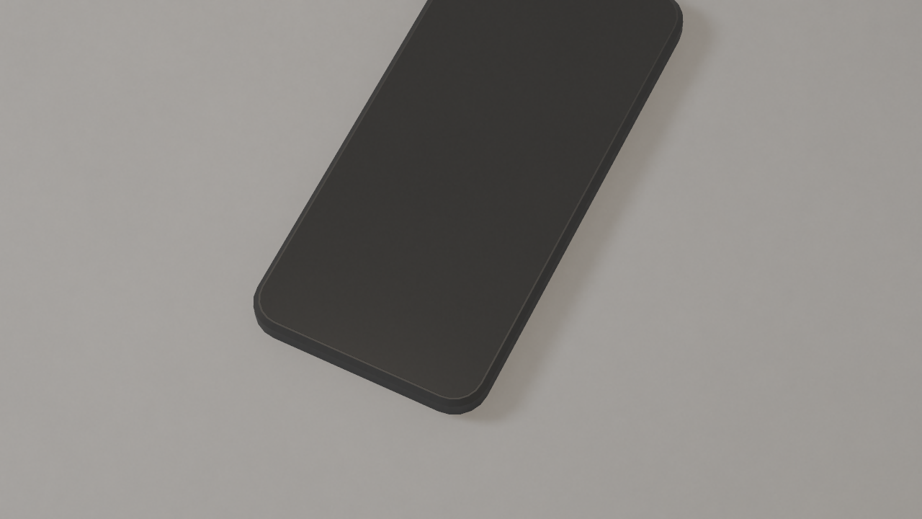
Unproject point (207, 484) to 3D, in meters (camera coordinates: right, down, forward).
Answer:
(-0.068, 0.060, 0.741)

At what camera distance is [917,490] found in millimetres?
735

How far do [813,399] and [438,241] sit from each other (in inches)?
4.40

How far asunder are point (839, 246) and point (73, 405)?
0.217 m

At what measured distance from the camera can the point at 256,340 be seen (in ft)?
2.495

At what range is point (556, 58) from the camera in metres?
0.791

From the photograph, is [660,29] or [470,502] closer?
[470,502]

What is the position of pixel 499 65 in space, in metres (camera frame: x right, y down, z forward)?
(0.011, -0.056, 0.790)

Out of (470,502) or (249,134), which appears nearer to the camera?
(470,502)

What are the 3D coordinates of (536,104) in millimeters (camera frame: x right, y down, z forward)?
(21, -44, 784)

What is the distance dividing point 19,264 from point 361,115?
10.5cm

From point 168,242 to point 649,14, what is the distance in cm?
15.3

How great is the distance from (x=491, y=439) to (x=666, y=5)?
0.469ft

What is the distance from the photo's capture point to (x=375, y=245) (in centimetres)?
76.4

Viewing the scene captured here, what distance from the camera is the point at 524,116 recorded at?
78.2cm

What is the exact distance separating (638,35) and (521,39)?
34 millimetres

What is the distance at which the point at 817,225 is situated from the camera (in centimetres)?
77.3

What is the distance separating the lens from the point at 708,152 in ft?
2.576

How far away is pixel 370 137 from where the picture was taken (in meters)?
0.780

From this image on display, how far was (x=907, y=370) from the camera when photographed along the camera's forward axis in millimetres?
752
